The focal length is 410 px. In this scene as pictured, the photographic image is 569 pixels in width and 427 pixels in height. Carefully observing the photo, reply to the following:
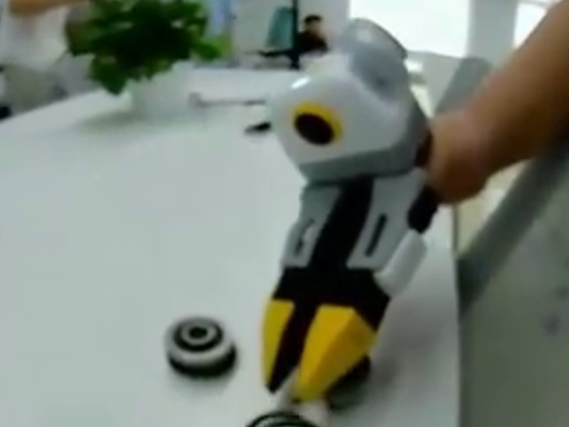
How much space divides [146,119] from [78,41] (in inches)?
9.46

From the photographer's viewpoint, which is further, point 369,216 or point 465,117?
point 465,117

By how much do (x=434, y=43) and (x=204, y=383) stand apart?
513.9cm

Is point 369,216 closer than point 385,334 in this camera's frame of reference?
Yes

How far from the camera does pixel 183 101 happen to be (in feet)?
3.006

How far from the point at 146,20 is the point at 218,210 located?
573 millimetres

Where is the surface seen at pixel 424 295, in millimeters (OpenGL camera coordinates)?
(114, -64, -316)

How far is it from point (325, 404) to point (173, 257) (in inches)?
7.69

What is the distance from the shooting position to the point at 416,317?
0.958 ft

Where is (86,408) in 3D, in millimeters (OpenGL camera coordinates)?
(-112, -108, -195)

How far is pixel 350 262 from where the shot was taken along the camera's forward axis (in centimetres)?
20.4

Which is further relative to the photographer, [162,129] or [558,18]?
[162,129]

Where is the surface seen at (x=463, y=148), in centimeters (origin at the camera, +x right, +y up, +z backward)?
(11.7, 4.5, -25.3)

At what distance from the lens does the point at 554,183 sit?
0.300 meters

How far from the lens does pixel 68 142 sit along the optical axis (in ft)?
2.384

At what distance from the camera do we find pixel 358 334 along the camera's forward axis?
0.617 ft

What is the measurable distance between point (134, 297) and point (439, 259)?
0.274 metres

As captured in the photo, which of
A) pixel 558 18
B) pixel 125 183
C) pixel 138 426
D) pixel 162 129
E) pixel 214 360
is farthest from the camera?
pixel 162 129

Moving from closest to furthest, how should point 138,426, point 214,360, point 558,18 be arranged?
point 138,426, point 214,360, point 558,18

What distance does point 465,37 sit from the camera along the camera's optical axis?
4.367 metres

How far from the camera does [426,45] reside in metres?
4.513

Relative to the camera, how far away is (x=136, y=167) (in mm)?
568

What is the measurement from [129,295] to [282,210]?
0.657 ft
